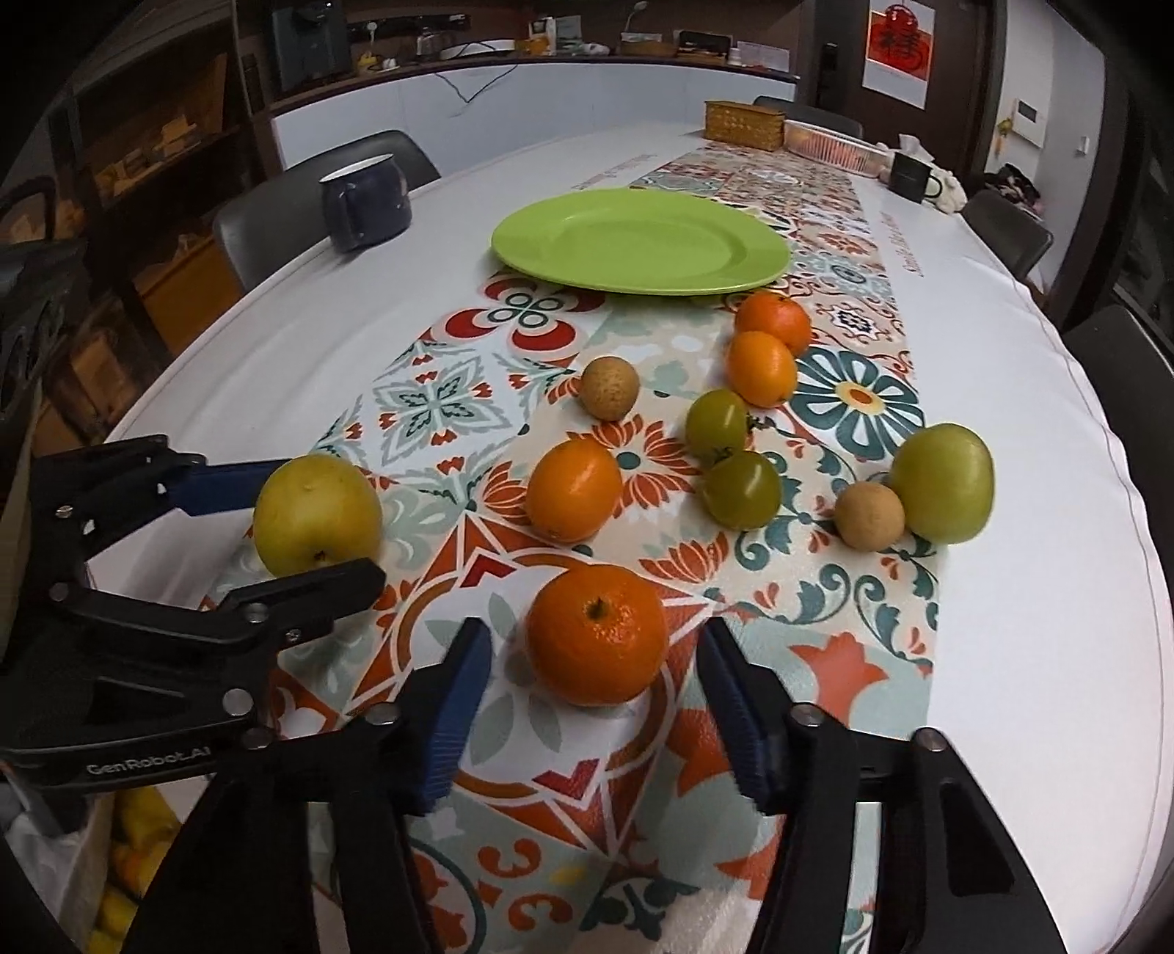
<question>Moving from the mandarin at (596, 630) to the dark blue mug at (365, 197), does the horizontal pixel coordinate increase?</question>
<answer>no</answer>
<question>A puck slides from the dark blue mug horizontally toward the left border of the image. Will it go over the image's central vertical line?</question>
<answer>no</answer>
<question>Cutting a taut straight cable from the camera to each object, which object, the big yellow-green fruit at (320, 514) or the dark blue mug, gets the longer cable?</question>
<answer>the dark blue mug</answer>
